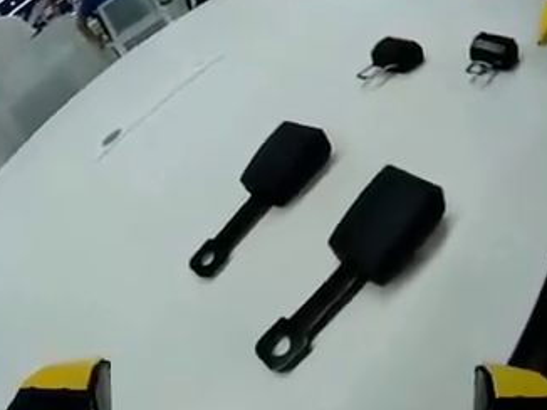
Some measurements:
<question>the depth at the point at [15, 36]? No need to be exact.</question>
<answer>The point at [15, 36] sits 92 cm from the camera.</answer>
<question>What's the spatial distance between the point at [515, 383] and the point at [140, 189]? No need to be exact.</question>
<answer>Taking depth into account, the point at [515, 383] and the point at [140, 189] are 38 cm apart.</answer>
<question>What distance is there between the point at [329, 278] and the point at [312, 105]? No need to be exact.</question>
<answer>From the point at [329, 278] to the point at [312, 105] it is 21 cm.</answer>
<question>What's the 3D distance the point at [272, 145] to the point at [245, 328]? No need to be exact.</question>
<answer>Going straight from the point at [272, 145] to the point at [245, 328] covers 15 cm.</answer>
<question>What margin of depth does the point at [329, 278] have over the point at [515, 383]? No need to be exact.</question>
<answer>From the viewpoint, the point at [329, 278] is farther than the point at [515, 383] by approximately 15 cm.</answer>
<question>Tell me which of the point at [245, 328] and the point at [272, 145] sits nearer to the lens.</question>
<answer>Of the point at [245, 328] and the point at [272, 145], the shallower in depth is the point at [245, 328].</answer>
<question>How far is the point at [312, 105] from where the picture was taken? No need to be exact.</question>
<answer>The depth of the point at [312, 105] is 37 cm.</answer>
